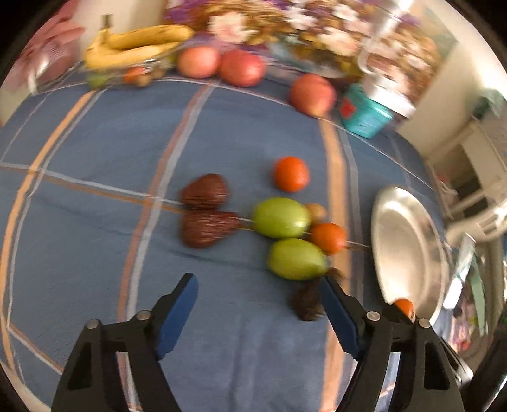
If something struck the teal box at (364, 116) on its right as seen in the photo, would the teal box at (364, 116) move toward the middle or the edge of the frame? Return JSON. Answer: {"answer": "the middle"}
The plate at (409, 247) would end up on which side, right or left, if the picture were turned through 360°? Return JSON. Answer: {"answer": "right"}
